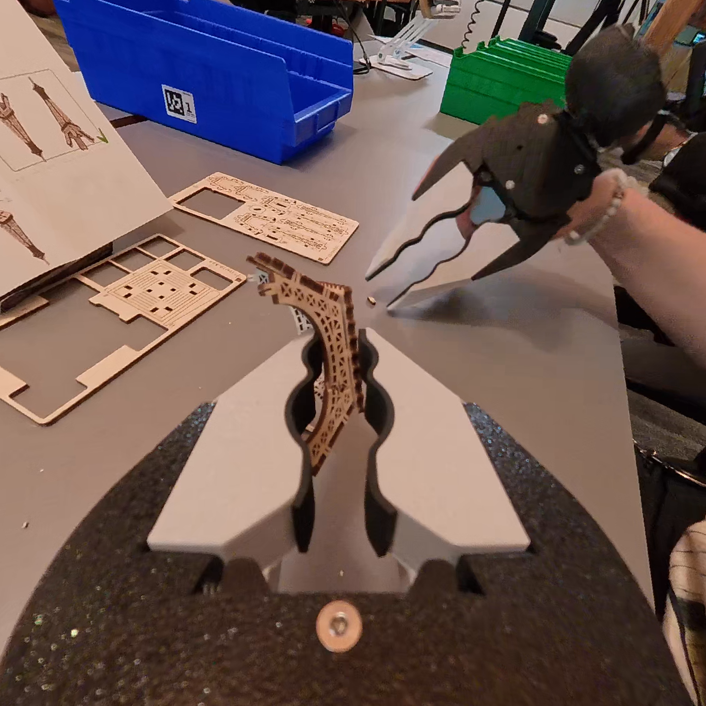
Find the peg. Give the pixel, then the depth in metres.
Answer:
(371, 300), 0.306 metres

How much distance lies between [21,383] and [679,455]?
168.3cm

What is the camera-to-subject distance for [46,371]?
0.202 meters

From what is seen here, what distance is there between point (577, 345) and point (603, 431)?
0.089 meters

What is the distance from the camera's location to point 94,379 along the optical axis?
0.202 metres

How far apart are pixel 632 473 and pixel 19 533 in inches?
13.06

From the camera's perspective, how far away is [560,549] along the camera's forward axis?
2.48 inches

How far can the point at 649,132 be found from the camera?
927mm

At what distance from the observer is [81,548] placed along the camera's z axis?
0.060m

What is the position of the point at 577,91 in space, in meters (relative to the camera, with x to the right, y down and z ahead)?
(0.106, -0.124, 0.188)

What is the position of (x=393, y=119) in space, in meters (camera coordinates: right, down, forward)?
(0.070, -0.420, 0.696)

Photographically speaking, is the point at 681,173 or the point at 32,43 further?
the point at 681,173

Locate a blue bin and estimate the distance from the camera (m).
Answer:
[206,67], 0.403 m

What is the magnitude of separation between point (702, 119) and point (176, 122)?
47.01 inches

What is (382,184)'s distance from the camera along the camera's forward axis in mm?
481

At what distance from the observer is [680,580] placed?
0.217m

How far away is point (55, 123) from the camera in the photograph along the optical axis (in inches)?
9.97

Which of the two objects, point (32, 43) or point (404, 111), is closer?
point (32, 43)

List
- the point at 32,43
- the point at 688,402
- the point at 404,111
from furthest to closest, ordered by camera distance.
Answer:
the point at 404,111 → the point at 688,402 → the point at 32,43
